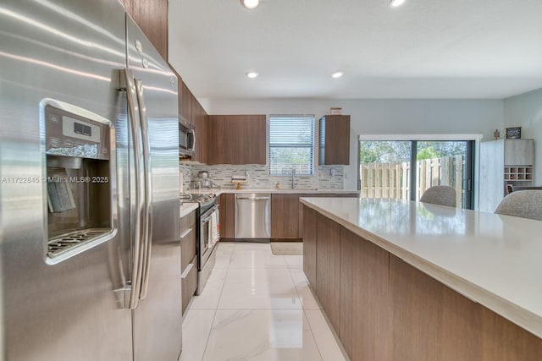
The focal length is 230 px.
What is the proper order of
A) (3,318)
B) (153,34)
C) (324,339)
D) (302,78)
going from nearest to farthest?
(3,318) → (153,34) → (324,339) → (302,78)

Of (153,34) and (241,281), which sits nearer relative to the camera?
(153,34)

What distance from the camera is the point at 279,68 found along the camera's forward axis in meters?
3.22

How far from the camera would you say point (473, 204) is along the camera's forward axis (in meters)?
4.76

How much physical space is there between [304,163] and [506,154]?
3.61m

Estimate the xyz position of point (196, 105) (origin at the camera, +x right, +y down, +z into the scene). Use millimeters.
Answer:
(-1071, -1077, 3346)

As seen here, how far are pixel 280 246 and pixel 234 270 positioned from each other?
3.87ft

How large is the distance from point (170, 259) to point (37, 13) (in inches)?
42.4

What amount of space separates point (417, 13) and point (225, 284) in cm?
321

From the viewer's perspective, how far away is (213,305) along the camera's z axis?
81.7 inches

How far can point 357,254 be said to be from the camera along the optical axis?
1284 mm

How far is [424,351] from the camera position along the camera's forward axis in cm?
79

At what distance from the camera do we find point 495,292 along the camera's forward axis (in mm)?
500

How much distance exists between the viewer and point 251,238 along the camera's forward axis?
409 centimetres

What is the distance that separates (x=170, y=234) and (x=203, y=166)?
11.7 feet

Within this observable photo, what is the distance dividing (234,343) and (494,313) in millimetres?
1534

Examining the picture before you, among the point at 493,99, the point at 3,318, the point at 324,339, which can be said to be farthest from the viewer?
the point at 493,99

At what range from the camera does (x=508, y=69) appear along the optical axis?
331 centimetres

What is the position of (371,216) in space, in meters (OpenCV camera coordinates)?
(0.61, 0.22, 1.43)

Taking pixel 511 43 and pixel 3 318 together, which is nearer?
pixel 3 318

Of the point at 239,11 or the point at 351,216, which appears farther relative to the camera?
the point at 239,11

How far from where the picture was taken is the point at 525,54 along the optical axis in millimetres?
2881

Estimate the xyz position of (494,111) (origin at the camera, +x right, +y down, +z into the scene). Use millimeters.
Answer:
(4459, -1388, 4680)
